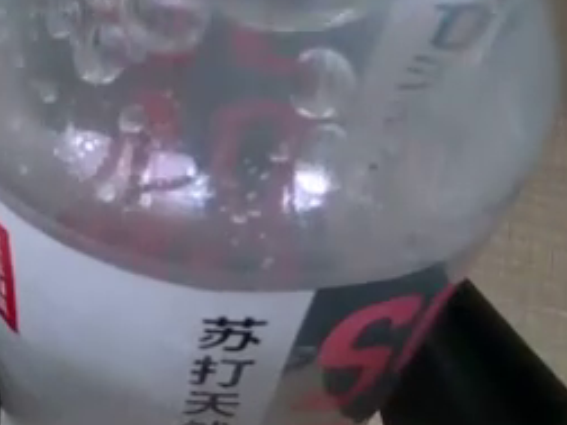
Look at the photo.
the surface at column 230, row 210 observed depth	6 cm
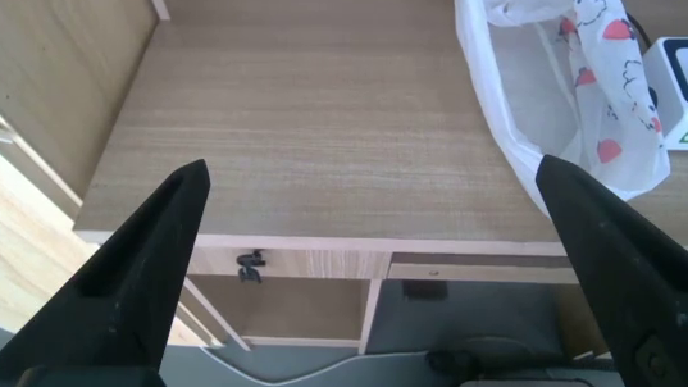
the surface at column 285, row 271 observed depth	53 cm
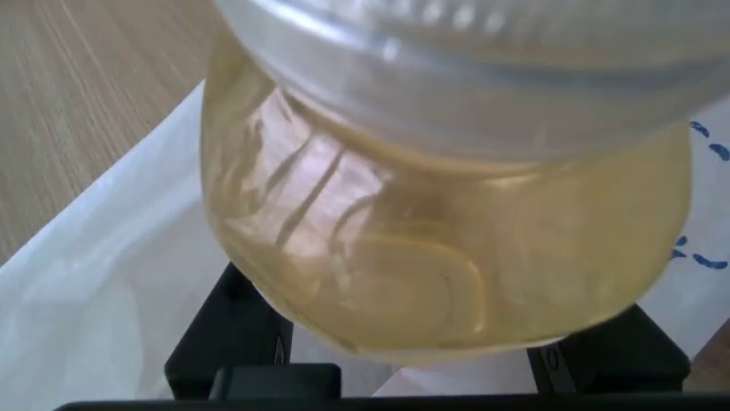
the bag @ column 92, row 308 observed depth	15 cm
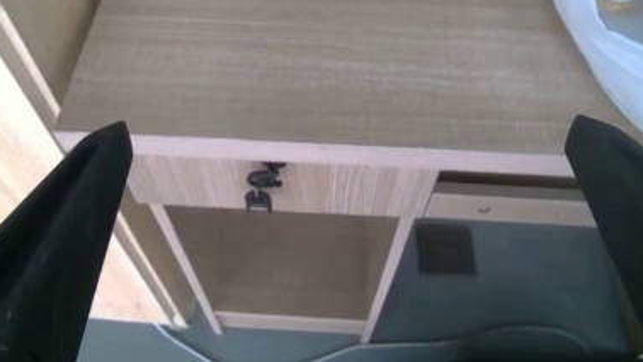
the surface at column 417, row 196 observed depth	55 cm
